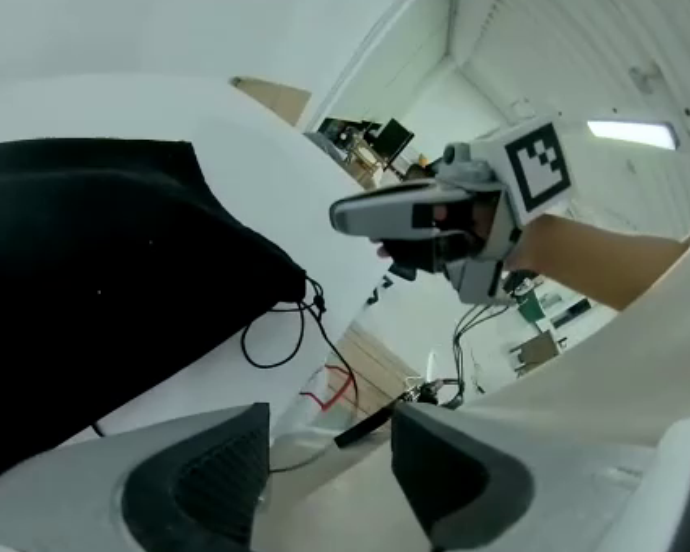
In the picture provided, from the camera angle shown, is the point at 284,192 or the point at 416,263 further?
the point at 284,192

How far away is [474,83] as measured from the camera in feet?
10.954

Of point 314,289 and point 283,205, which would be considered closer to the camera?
point 314,289

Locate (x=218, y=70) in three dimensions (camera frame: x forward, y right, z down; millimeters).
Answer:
(598, -397, -659)

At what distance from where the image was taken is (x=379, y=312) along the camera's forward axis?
213.8 centimetres

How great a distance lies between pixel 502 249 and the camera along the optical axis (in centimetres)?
16.7

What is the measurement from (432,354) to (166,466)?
7.995 feet

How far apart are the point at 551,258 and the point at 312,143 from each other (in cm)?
50.6

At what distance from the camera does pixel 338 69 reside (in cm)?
118.1

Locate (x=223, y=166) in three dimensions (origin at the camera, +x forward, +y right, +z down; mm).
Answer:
(290, -160, -146)

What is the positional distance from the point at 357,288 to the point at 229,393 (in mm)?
190

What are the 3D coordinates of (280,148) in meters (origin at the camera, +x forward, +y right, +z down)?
(0.411, -0.117, -0.233)

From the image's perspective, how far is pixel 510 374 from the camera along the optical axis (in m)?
3.064

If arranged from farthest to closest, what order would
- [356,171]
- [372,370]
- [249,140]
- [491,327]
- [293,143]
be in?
[491,327] → [356,171] → [372,370] → [293,143] → [249,140]

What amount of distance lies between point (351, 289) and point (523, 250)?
187mm

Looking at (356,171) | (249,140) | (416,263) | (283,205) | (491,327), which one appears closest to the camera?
(416,263)

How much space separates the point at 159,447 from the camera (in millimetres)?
57

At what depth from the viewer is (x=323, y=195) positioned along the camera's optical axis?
392 millimetres

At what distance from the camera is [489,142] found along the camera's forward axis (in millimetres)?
146

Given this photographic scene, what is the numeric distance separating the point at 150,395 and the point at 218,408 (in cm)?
4.5

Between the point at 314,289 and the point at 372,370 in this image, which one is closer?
the point at 314,289

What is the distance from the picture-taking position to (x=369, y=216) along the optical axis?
0.609 ft

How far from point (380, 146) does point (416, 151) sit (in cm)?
141.7
